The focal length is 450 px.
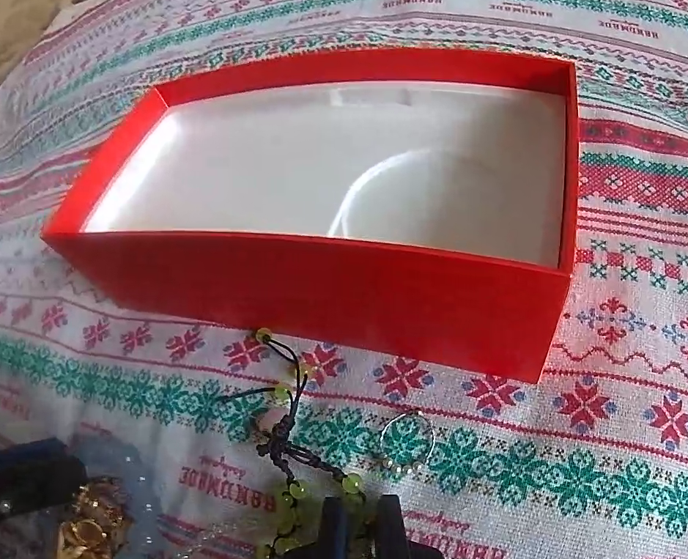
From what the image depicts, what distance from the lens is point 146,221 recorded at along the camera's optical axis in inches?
6.15

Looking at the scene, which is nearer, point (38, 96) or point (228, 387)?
point (228, 387)

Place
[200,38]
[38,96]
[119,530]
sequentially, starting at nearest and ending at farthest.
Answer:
[119,530], [200,38], [38,96]

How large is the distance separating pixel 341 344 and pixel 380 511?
0.058 m

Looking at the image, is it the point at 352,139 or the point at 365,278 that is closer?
the point at 365,278

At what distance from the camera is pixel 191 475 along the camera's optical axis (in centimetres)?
13.2

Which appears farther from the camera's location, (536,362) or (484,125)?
(484,125)

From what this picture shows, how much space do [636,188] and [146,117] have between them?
0.689 feet

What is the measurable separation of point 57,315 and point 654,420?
0.794ft

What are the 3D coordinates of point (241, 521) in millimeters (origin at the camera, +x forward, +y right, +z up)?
(121, -32, -72)

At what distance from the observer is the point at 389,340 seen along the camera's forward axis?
0.132m

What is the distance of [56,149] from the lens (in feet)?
0.982

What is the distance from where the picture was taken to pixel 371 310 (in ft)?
0.393

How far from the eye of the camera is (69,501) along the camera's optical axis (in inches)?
5.33

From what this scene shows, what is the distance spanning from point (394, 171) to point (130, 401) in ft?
0.415

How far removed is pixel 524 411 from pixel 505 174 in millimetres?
69

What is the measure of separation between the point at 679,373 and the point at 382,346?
0.096 m

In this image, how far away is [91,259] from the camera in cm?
14.9

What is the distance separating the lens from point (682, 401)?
4.08 inches

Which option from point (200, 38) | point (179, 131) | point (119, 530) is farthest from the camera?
point (200, 38)

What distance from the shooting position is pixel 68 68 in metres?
0.417

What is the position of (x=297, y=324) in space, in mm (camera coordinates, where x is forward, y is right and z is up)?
(144, -15, -14)

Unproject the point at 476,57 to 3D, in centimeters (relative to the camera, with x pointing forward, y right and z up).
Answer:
(13.7, 4.3, 7.8)
